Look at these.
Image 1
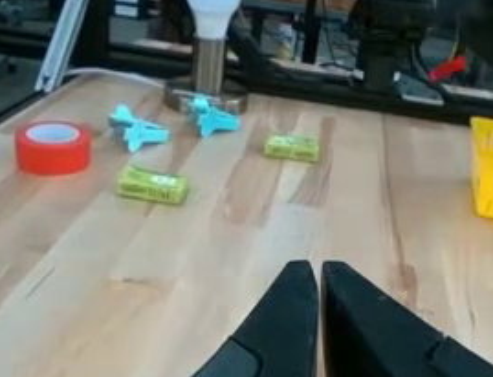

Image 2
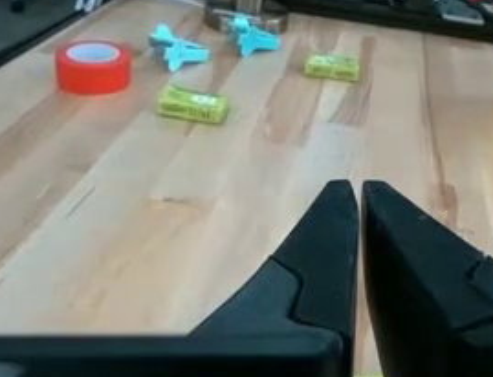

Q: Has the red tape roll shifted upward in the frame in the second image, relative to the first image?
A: yes
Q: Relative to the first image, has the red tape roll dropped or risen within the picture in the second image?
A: risen
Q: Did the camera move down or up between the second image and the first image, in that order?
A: up
